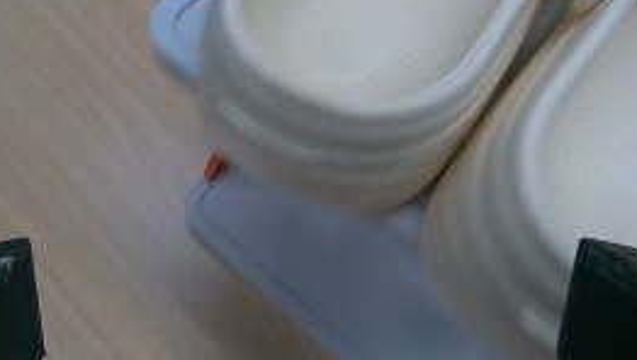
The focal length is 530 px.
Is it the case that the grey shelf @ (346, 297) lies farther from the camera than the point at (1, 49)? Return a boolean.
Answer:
False
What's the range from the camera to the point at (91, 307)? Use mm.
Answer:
About 311 millimetres
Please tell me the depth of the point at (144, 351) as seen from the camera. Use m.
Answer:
About 0.303 metres
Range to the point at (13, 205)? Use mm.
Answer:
About 335 millimetres
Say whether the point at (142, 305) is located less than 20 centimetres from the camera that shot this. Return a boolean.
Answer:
False
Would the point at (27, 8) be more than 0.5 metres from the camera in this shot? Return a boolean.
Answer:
False
